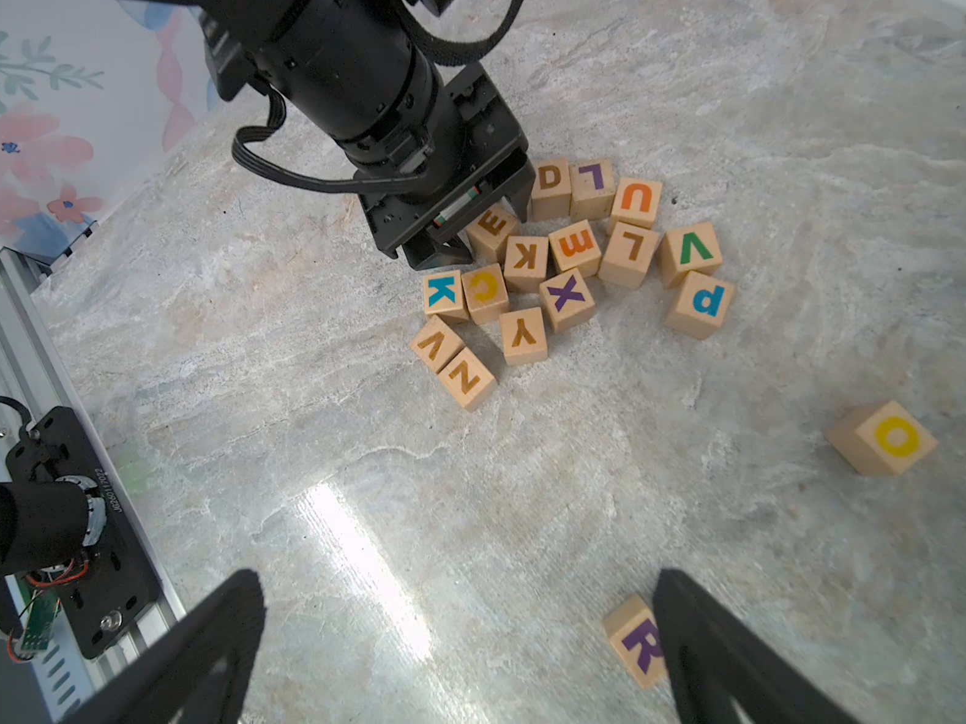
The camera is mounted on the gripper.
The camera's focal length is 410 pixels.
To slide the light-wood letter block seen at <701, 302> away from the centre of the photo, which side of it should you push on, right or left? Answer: left
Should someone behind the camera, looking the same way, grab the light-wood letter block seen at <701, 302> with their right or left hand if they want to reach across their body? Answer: left
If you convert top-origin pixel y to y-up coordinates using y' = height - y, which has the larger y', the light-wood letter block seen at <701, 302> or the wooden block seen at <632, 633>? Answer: the light-wood letter block
